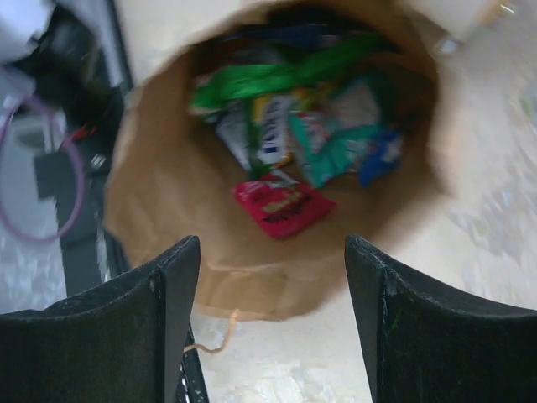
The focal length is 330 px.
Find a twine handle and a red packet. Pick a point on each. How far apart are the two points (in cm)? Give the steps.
Twine handle: pixel (229, 333), depth ≈ 39.4 cm
Red packet: pixel (284, 206), depth ≈ 38.2 cm
Offset across the image ≈ 16.6 cm
Depth offset = 39.4 - 38.2 = 1.2 cm
Distance = √(offset across the image² + depth offset²) = √(16.6² + 1.2²) = 16.6 cm
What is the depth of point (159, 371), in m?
0.10
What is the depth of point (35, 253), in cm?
39.9
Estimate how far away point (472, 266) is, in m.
0.43
